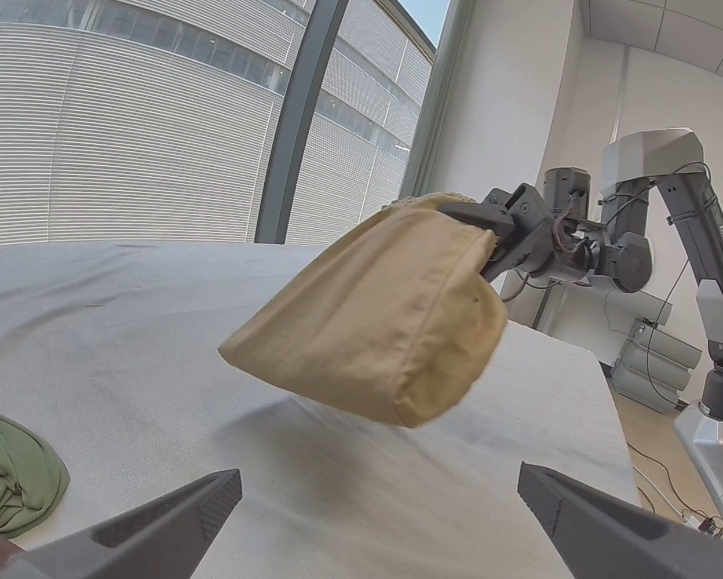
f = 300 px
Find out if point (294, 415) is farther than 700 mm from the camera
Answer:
No
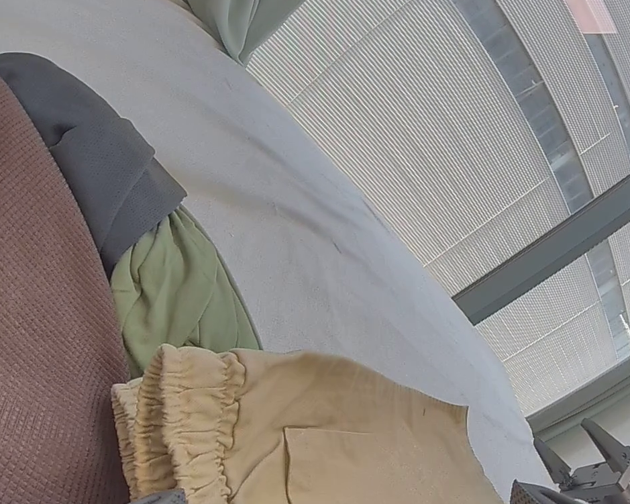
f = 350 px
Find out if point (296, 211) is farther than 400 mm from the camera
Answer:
Yes
